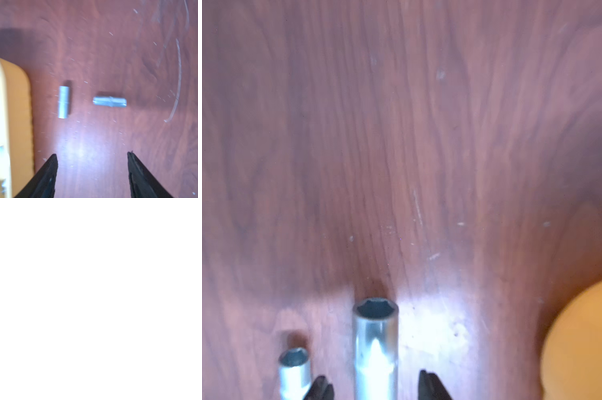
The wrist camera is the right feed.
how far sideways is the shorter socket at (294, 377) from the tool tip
3.7 centimetres to the left

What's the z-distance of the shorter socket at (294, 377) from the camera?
11.8 centimetres

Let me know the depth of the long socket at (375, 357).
11.1 centimetres

